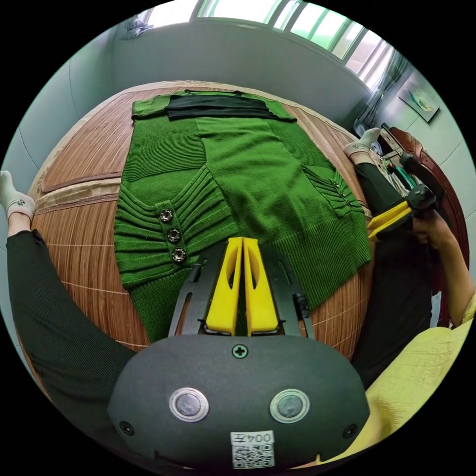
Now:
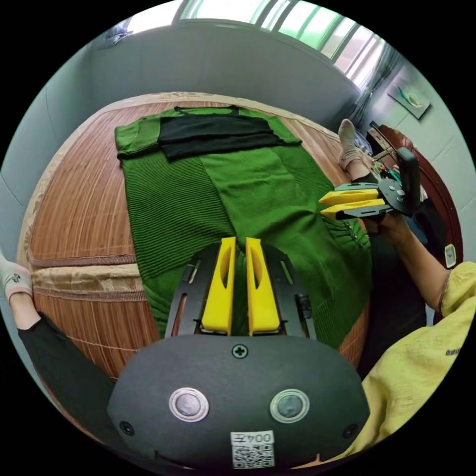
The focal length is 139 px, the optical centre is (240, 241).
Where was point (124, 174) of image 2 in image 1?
[134, 128]
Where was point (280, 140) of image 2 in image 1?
[273, 115]
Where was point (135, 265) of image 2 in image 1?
[122, 177]
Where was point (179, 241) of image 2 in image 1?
[160, 161]
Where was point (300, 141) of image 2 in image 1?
[294, 119]
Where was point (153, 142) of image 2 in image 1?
[161, 109]
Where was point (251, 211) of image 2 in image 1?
[227, 149]
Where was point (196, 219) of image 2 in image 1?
[179, 150]
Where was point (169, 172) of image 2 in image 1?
[168, 125]
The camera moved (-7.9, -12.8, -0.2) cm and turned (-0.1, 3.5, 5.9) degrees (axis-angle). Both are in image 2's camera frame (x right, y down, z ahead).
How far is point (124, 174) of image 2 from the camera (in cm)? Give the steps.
In image 1: (134, 128)
Lens distortion: too large to triangulate
Depth by eye ≈ 21.0 cm
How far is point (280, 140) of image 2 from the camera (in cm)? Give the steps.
In image 1: (273, 115)
Lens distortion: too large to triangulate
Depth by eye ≈ 37.9 cm
